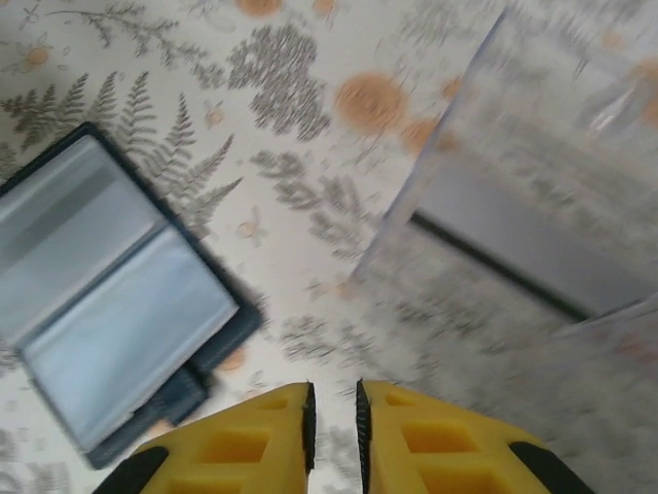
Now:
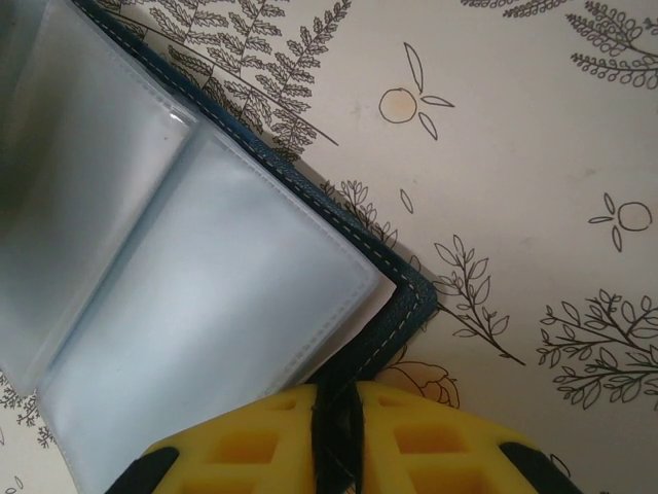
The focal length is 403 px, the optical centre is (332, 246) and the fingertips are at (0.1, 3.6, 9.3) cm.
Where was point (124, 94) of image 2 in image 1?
[128, 199]
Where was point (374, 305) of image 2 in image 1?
[227, 317]
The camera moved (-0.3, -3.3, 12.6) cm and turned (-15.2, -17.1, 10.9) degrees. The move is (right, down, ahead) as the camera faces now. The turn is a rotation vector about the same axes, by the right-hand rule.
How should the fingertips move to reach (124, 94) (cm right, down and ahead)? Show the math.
Same point in image 1: (128, 199)
Lens distortion: small
Corrected for the turn = (128, 199) rotated by (15.2, 17.1, -10.9) degrees = (241, 123)
Shift in x = 241 - 124 = 117 px
Pixels from centre = 241 - 332 = -91 px
Depth = (focal length · move right - pixels from centre · move ahead) / shift = (403 · (-0.3) - (-91) · 12.6) / 117 = (-120.9 - (-1146.6)) / 117 = 1025.7 / 117 = 8.8 cm
Right of the camera = (x - centre x) · depth / focal length = (124 - 332) · 8.8 / 403 = -4.5 cm
Down from the camera = (y - centre y) · depth / focal length = (94 - 246) · 8.8 / 403 = -3.3 cm
Offset = (right, down, depth) - fingertips = (-4.5, -3.3, 8.8) - (0.1, 3.6, 9.3) = (-4.6, -6.9, -0.5) cm
Would closing now pinch that exact spot? no
